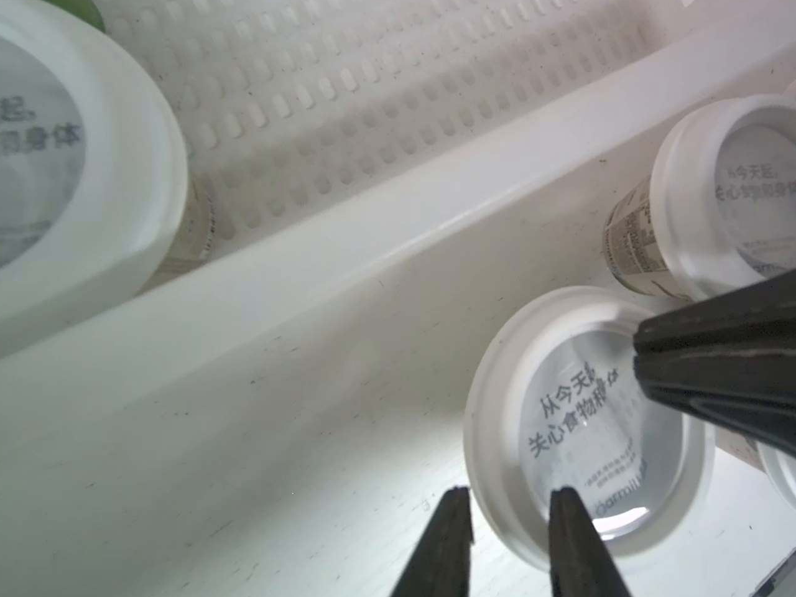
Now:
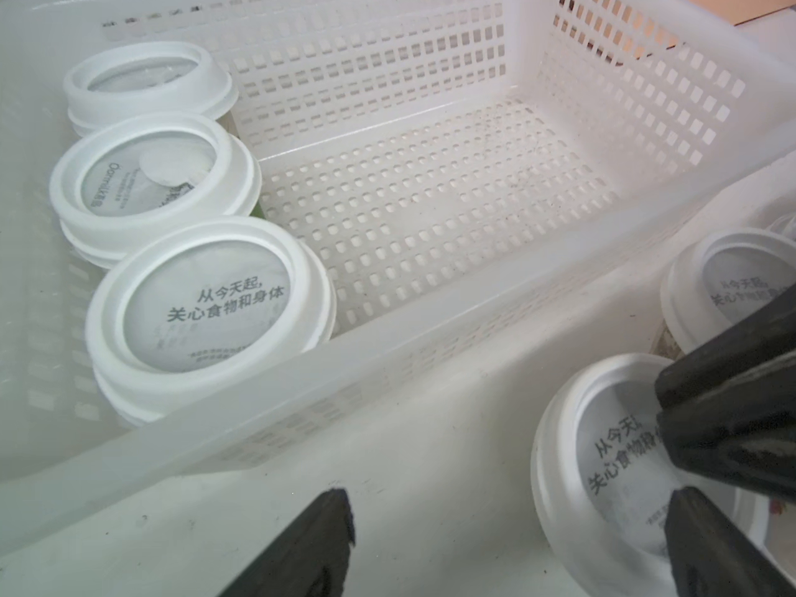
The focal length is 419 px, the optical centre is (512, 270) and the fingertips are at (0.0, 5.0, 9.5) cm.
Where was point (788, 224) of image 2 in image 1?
out of view
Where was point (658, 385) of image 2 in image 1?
[635, 338]
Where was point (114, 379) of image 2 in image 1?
out of view
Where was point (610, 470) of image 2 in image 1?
[555, 434]
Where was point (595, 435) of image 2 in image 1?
[542, 388]
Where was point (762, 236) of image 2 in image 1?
out of view
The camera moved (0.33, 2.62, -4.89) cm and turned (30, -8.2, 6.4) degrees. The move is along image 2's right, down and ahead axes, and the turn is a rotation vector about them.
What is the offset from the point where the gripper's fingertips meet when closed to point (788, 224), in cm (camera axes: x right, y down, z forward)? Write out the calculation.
Match in image 1: out of view, so can't triangulate
Depth by eye: about 21.6 cm
Right of the camera: about 14.3 cm
Down from the camera: about -2.2 cm
From the fingertips = (right, down, depth) - fingertips = (14.3, -2.2, 21.6) - (0.0, 5.0, 9.5) = (14.3, -7.2, 12.1) cm
Is that point where the fingertips would close? no
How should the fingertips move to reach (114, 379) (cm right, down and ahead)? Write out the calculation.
Match in image 1: out of view, so can't triangulate
Depth by eye: about 12.1 cm
Right of the camera = (x - centre x) * depth / focal length = (114 - 512) * 12.1 / 419 = -11.5 cm
Down from the camera = (y - centre y) * depth / focal length = (379 - 270) * 12.1 / 419 = 3.1 cm
From the fingertips = (right, down, depth) - fingertips = (-11.5, 3.1, 12.1) - (0.0, 5.0, 9.5) = (-11.5, -1.9, 2.6) cm
Is that point where the fingertips would close? no
